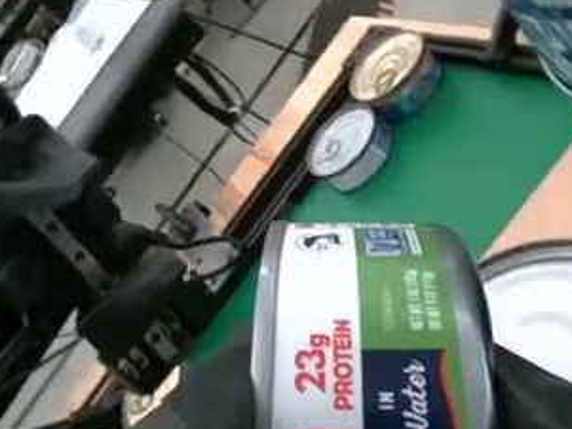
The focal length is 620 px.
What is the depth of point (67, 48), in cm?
115.8
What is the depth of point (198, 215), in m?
0.763
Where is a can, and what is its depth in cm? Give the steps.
Pixel: (373, 346)
Opposite edges: (259, 405), (493, 401)
Size in pixels = √((493 − 259)² + (405 − 401)²) = 234 px
Physical size ≈ 3.1 cm
Depth = focal length × physical size ÷ size in pixels = 620 × 3.1 ÷ 234 = 8.2 cm
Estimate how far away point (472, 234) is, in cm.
48.9
